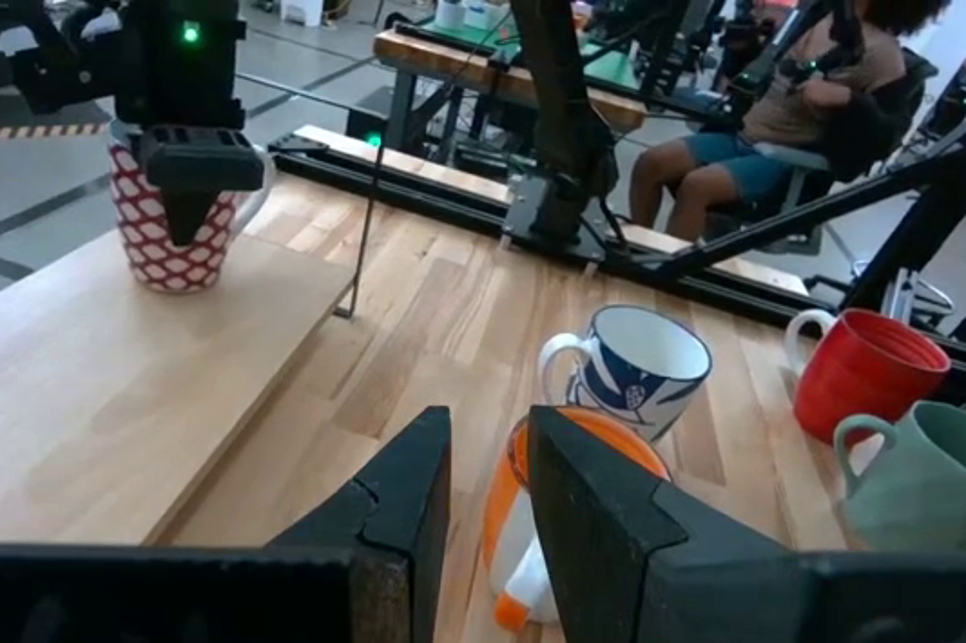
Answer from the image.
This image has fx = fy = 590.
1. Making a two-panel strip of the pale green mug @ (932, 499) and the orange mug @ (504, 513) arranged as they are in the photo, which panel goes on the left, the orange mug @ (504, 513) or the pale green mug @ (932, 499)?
The orange mug.
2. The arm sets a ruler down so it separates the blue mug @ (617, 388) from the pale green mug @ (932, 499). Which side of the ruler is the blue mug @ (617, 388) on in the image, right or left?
Left.
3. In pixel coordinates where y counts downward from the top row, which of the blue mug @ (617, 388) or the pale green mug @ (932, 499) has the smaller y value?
The blue mug.
